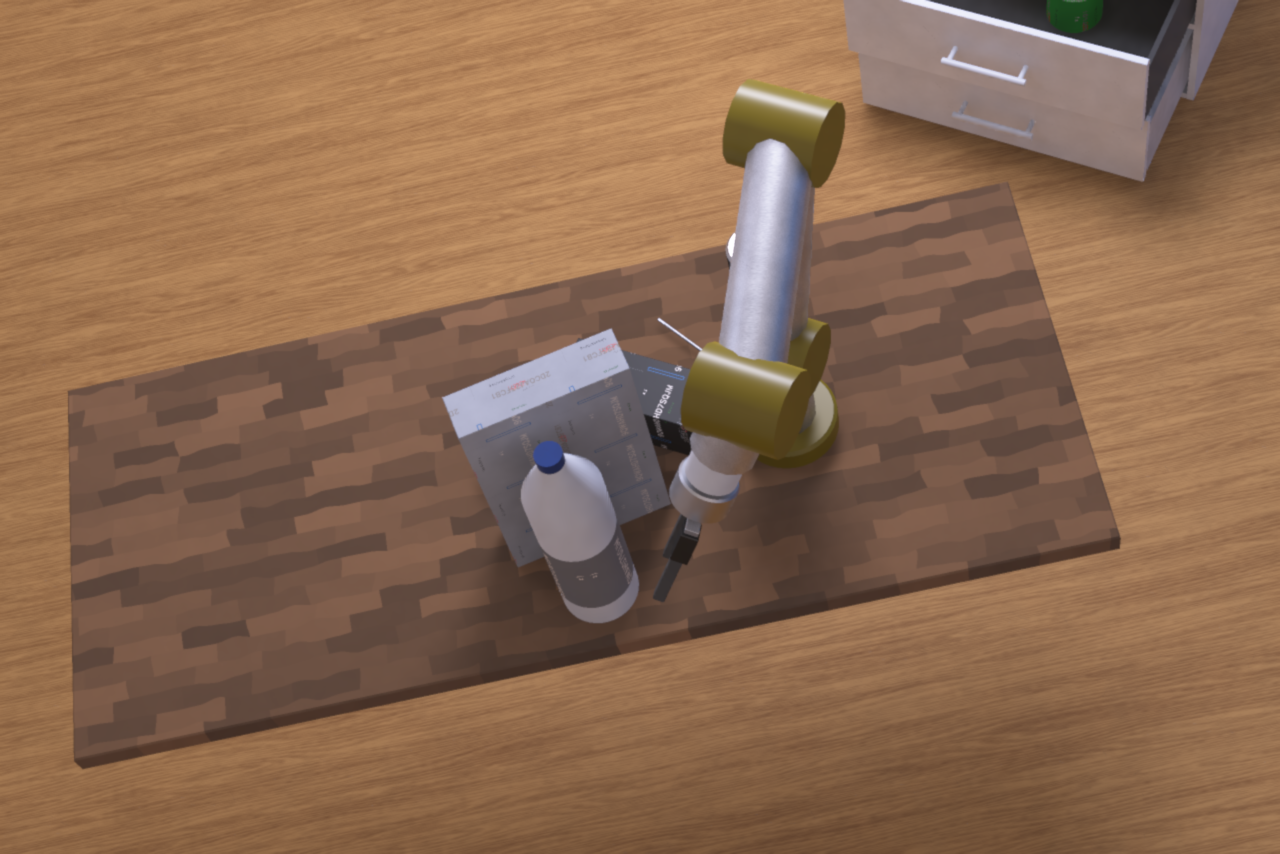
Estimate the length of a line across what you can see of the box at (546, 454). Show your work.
Real span ≈ 18.8 cm
Edge pixels: (479, 482), (643, 415)
Span in pixels = sqrt((643 - 479)^2 + (482 - 415)^2) = 177 px
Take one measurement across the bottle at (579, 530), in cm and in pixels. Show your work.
Real span ≈ 8.5 cm
Edge pixels: (540, 546), (615, 516)
Span in pixels = sqrt((615 - 540)^2 + (546 - 516)^2) = 81 px
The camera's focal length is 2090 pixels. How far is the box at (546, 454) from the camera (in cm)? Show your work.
Depth = focal length * real span / span in pixels = 2090 * 18.8 / 177 = 222.0 cm
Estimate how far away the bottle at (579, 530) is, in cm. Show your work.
Depth = focal length * real span / span in pixels = 2090 * 8.5 / 81 = 219.3 cm
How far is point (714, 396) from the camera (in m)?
1.954
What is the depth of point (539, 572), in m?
2.393
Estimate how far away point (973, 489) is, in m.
2.360
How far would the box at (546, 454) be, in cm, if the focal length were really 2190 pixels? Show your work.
Depth = focal length * real span / span in pixels = 2190 * 18.8 / 177 = 232.6 cm
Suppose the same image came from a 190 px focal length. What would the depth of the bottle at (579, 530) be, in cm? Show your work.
Depth = focal length * real span / span in pixels = 190 * 8.5 / 81 = 19.9 cm
